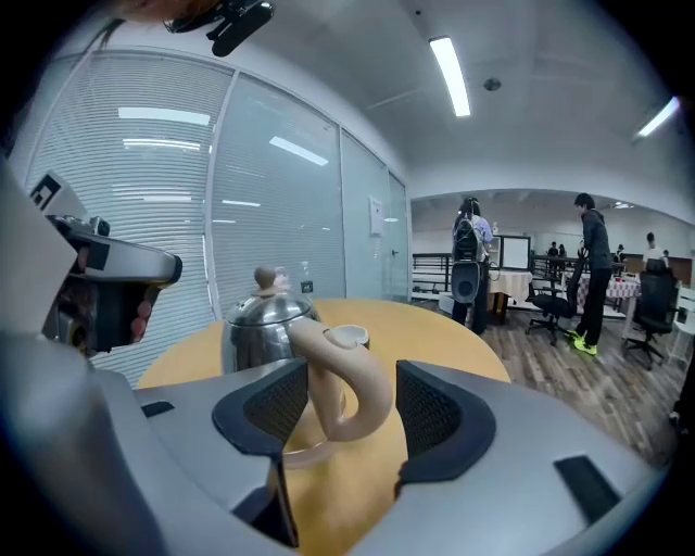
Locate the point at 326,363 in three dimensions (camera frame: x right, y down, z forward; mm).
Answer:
(-17, 66, 121)

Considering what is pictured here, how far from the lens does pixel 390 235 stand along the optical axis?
7.683 ft

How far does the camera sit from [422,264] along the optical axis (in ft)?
12.373

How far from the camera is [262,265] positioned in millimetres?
927

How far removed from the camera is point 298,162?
1.044 meters

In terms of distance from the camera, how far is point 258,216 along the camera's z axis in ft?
2.895

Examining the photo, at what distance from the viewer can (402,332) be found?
1.655 ft

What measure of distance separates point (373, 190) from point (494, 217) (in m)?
3.674

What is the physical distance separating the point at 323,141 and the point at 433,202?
13.939 ft

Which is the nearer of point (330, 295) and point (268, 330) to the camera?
point (268, 330)

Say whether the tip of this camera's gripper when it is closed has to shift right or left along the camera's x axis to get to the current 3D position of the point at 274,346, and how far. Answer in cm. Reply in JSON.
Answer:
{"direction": "left", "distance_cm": 5.8}

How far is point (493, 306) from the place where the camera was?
2.078 m

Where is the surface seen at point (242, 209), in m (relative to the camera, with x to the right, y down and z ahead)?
(-0.599, -0.403, 0.798)

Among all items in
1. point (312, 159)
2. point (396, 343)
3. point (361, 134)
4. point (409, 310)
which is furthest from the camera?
point (361, 134)

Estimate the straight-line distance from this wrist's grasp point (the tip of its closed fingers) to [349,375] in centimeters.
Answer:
2.1

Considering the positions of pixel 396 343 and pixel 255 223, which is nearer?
pixel 396 343

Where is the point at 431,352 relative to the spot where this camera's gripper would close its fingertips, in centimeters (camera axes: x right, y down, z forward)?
(22.1, 13.3, 26.9)

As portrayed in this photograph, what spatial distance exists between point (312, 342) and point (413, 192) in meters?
3.586

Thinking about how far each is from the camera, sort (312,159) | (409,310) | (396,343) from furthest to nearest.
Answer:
1. (312,159)
2. (409,310)
3. (396,343)

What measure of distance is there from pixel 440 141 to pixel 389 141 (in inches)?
47.77

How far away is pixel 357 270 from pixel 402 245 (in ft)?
4.721

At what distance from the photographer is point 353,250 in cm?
164.2

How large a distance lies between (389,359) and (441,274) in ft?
12.471

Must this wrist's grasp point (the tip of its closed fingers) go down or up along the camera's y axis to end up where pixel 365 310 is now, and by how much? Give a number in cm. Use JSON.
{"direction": "down", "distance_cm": 8.8}

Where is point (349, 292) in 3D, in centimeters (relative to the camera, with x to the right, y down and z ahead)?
(1.0, 12.8, 163.1)

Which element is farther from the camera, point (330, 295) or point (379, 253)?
point (379, 253)

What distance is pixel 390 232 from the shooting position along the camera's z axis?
2.337 metres
